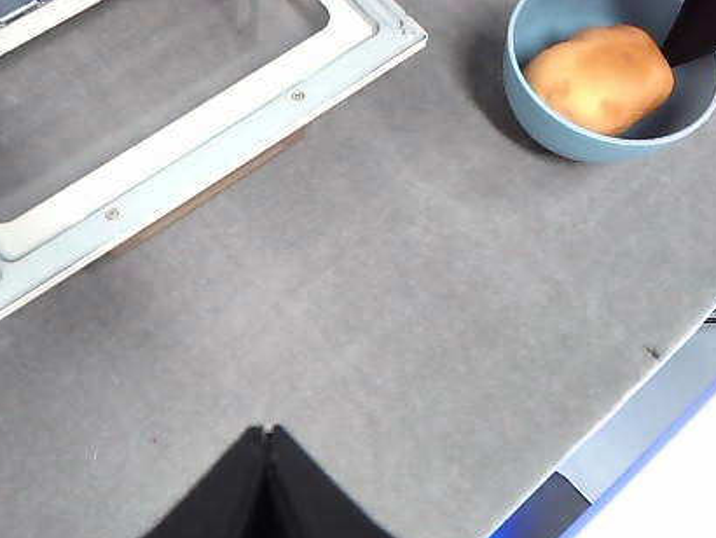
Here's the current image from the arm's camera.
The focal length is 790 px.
the bowl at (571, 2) lateral offset from the jaws:
182 mm right.
end effector tip to the potato distance:
404 mm.
the bowl up/down offset (gripper frame):
67 mm up.
the bowl depth from viewpoint:
475 mm.
